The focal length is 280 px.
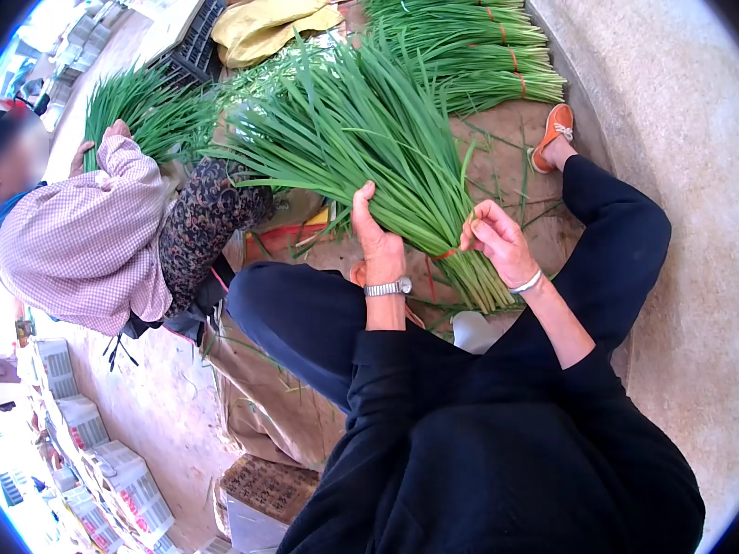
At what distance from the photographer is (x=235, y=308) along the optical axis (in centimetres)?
34.2

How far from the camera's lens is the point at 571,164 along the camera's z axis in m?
0.482

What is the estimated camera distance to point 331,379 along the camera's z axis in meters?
0.363

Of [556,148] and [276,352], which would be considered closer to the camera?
[276,352]

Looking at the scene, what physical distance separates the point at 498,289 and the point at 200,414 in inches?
43.72

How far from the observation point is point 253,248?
31.16 inches

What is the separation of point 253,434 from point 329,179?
77.3cm

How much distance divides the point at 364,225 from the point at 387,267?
6.4 cm

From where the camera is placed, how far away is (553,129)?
0.552 m

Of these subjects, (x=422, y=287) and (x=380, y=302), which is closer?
(x=380, y=302)

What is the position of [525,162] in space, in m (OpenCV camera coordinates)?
(0.420, -0.311, 0.638)

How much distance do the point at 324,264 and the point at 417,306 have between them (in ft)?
0.889

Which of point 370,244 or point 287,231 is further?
point 287,231

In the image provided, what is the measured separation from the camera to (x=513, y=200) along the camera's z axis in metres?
0.651

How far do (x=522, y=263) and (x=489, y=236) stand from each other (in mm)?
54

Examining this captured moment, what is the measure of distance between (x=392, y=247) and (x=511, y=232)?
160mm

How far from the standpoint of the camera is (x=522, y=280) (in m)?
0.317

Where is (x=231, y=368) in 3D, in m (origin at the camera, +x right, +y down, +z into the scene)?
(-0.433, 0.284, 0.781)

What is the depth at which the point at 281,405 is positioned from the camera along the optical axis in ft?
2.434

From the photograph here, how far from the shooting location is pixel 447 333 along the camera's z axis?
70.5 cm

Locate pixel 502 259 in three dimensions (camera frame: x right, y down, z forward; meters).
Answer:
(0.163, -0.022, 0.319)
